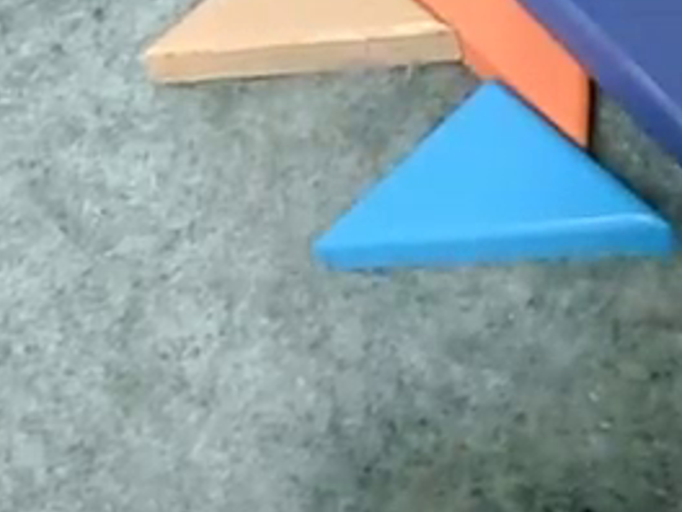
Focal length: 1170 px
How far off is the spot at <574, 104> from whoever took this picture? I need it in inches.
~5.9 in.
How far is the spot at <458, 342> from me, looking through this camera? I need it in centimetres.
~14.8 cm.
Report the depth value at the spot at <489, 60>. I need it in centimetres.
~15.5 cm.
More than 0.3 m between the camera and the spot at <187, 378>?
No.
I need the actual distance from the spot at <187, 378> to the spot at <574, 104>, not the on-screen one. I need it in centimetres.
~6.1 cm.
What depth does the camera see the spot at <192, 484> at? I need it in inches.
~5.9 in.
